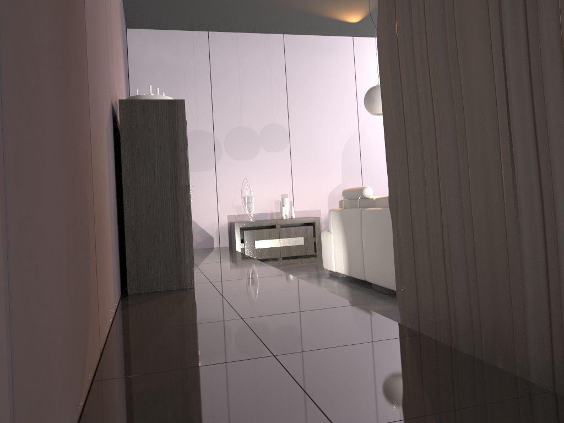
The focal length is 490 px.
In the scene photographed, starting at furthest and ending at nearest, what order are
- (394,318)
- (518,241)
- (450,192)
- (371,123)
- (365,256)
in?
(371,123) → (365,256) → (394,318) → (450,192) → (518,241)

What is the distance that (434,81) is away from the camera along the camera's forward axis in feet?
5.57

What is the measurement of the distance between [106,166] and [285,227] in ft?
13.3

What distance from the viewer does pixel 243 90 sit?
6321 mm

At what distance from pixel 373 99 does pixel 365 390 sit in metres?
3.81

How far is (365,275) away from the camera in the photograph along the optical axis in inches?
158

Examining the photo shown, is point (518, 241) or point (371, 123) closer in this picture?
point (518, 241)

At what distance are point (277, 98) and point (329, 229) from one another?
232 cm

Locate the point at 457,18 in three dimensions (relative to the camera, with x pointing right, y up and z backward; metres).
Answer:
(0.56, 0.54, -1.56)

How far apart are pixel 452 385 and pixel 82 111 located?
1218mm

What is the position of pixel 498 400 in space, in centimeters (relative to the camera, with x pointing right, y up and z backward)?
(46, -45, -104)

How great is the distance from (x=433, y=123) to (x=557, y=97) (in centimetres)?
53

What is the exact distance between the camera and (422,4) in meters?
1.76

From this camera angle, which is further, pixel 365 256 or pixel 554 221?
pixel 365 256

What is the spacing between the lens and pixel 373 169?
6.75m

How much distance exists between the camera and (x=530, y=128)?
1.32 m

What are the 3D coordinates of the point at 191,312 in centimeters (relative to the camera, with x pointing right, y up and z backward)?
(-39, -54, -211)

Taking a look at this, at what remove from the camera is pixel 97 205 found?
1687mm

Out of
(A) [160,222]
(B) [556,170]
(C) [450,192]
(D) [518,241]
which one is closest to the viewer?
(B) [556,170]

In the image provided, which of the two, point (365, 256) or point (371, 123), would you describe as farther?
point (371, 123)

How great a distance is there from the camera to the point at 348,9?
579 cm

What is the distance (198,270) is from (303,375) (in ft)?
7.81

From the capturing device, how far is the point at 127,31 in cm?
598
